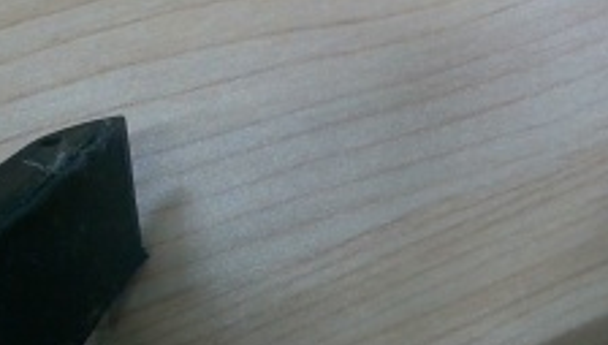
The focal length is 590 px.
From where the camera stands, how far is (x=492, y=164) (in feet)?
0.328

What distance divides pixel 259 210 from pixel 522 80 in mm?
53

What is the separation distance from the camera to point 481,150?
3.97 inches

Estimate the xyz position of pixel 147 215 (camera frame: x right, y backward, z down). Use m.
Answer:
(-0.026, -0.103, 0.007)

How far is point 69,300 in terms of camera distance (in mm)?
75

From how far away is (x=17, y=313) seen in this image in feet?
0.220

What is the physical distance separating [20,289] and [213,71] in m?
0.056

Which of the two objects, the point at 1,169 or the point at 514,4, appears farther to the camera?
the point at 514,4

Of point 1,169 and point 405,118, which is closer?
point 1,169

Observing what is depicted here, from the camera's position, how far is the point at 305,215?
0.330 ft

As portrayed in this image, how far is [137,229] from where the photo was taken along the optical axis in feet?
0.306

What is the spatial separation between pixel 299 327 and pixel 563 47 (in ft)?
0.228

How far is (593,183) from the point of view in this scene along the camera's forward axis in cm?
9.7

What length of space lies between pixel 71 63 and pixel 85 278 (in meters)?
0.053

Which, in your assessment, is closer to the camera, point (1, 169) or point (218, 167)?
point (1, 169)

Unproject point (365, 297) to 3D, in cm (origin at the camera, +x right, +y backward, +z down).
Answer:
(1.0, -9.5, 2.0)

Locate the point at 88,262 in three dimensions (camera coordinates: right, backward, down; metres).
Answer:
(-0.027, -0.078, 0.011)

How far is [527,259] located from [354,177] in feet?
0.104

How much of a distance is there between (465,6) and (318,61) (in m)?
0.031

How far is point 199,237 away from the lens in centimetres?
10.1

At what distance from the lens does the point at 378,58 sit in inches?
4.30
